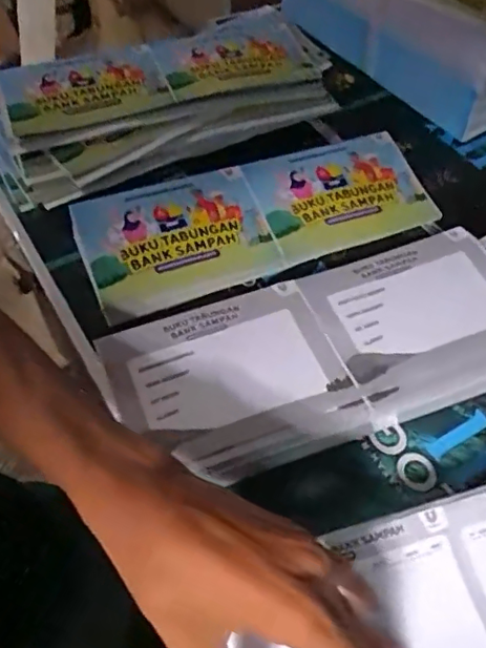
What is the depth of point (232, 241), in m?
0.51
